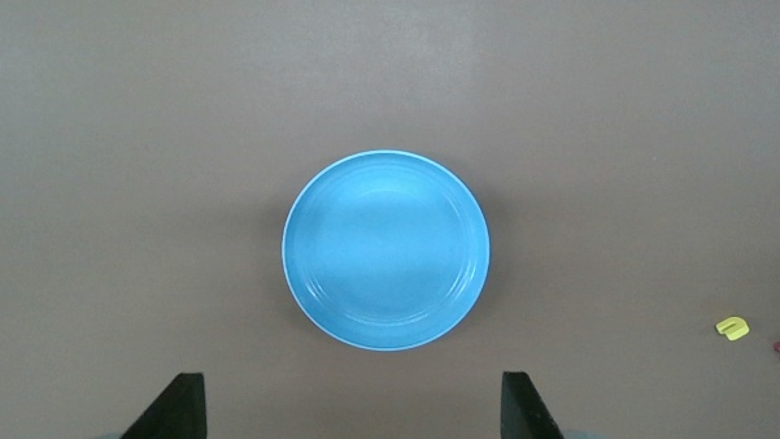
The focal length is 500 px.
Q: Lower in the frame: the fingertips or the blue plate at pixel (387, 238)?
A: In the frame, the fingertips appear lower than the blue plate at pixel (387, 238).
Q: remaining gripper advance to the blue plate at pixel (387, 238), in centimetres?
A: That'd be 33.6 centimetres.
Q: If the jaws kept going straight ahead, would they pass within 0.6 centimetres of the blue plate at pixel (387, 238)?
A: No.
